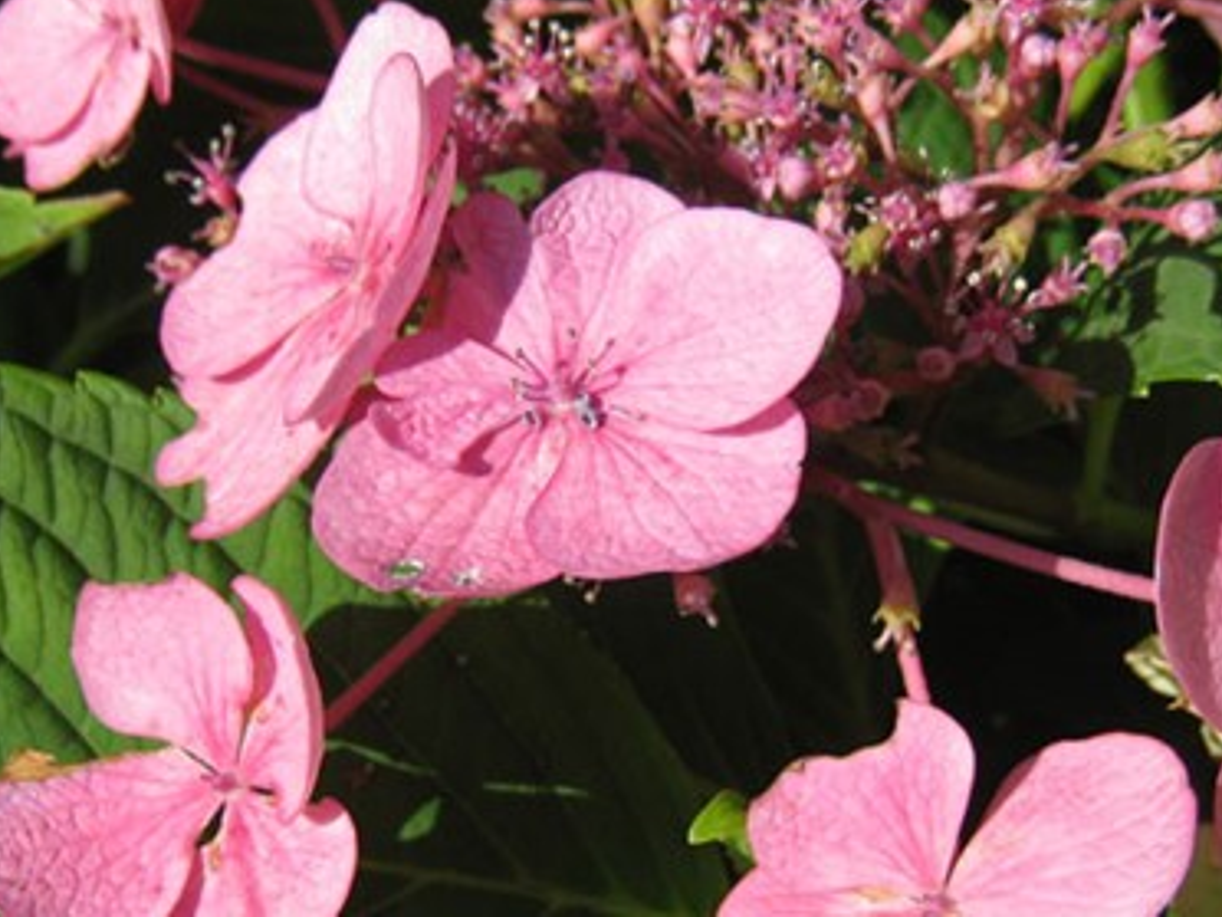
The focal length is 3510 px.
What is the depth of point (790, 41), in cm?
27.0
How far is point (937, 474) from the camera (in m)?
0.291
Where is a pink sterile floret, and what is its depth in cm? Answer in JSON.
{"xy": [310, 267], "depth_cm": 26.6}
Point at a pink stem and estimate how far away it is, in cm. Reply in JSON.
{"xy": [987, 540], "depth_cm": 25.8}
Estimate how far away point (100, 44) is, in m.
0.299
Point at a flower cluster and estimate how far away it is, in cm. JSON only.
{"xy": [868, 87], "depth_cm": 26.5}
